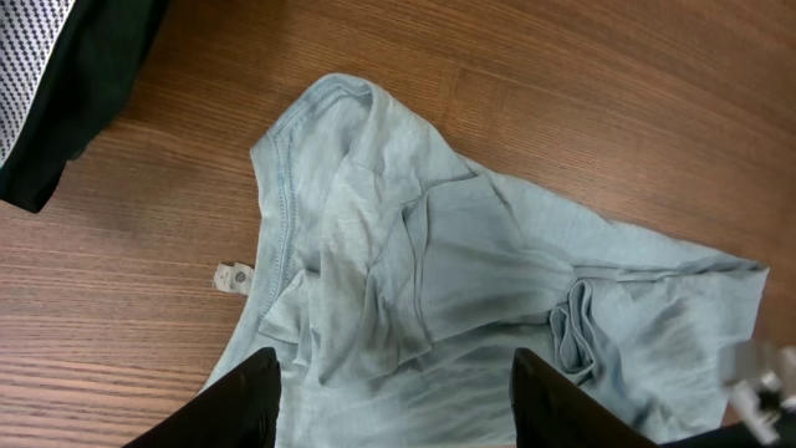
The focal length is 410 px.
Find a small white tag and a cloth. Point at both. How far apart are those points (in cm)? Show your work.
Small white tag: at (233, 275), depth: about 24.0 cm
Cloth: at (435, 266), depth: about 28.1 cm
Gap across the image: about 12.4 cm
Depth gap = 28.1 - 24.0 = 4.1 cm
Straight-line distance = sqrt(gap across the image^2 + depth gap^2) = sqrt(12.4^2 + 4.1^2) = 13.1 cm
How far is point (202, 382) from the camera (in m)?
0.245
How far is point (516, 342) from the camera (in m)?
0.296
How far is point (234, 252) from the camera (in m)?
0.238
